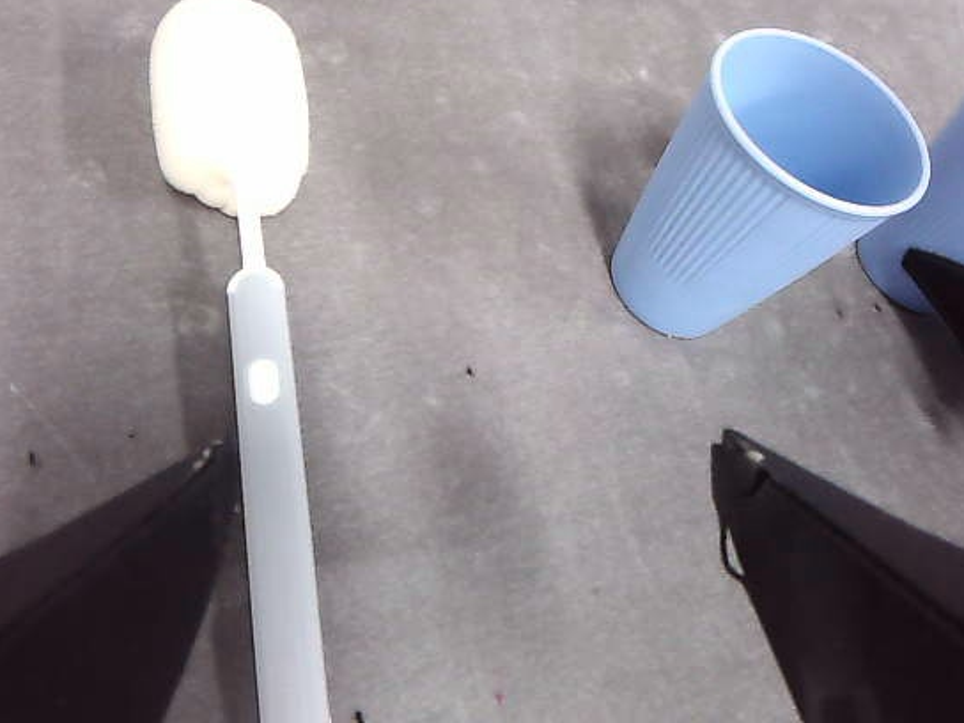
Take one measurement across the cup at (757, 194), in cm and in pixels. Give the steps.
True size ≈ 6.5 cm
Edges: (696, 96), (806, 271)
Apparent size = √((806 - 696)² + (271 - 96)²) = 207 px
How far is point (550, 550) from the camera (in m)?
0.263
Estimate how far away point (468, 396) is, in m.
0.287
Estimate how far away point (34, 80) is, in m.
0.303
